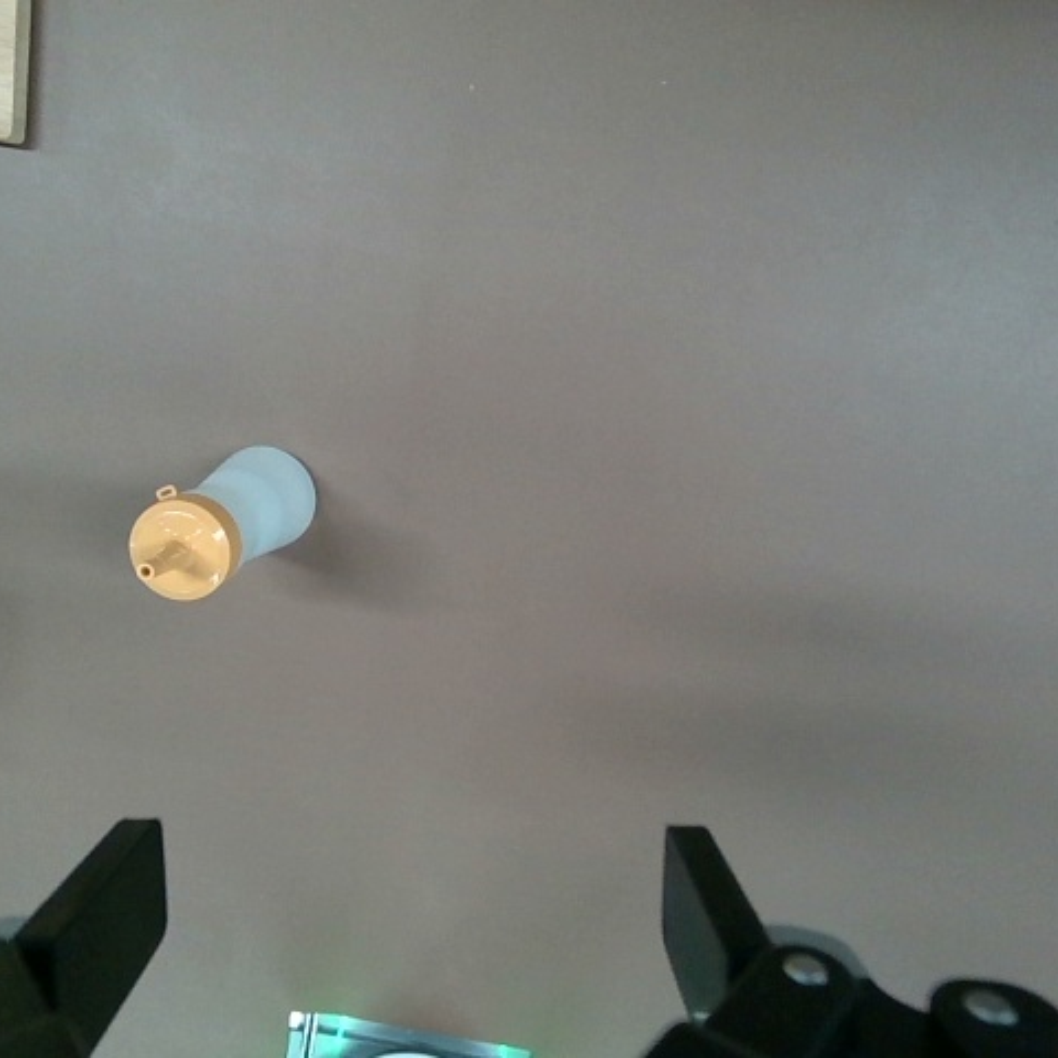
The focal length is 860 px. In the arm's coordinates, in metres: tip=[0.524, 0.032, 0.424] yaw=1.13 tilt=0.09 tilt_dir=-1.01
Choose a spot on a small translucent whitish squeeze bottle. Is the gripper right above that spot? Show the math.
Small translucent whitish squeeze bottle: pixel (254, 505)
Spot straight below the gripper: (484, 501)
Error right in the picture: about -0.128 m
Error up in the picture: about 0.014 m
Picture right, in the arm's axes = (cos(yaw), sin(yaw)) = (cos(1.13), sin(1.13)) = (0.427, 0.904)
Picture up, in the arm's axes = (-sin(yaw), cos(yaw)) = (-0.904, 0.427)
Move = error right * picture right + error up * picture up = -0.128 * (0.427, 0.904) + 0.014 * (-0.904, 0.427) = (-0.067, -0.110) m
Target = tip + move = (0.524, 0.032) + (-0.067, -0.110) = (0.457, -0.078) m
Distance to move = sqrt((-0.067)^2 + (-0.110)^2) = 0.129 m
Lined up (within 0.02 m)? 0.129 >= 0.02, so no
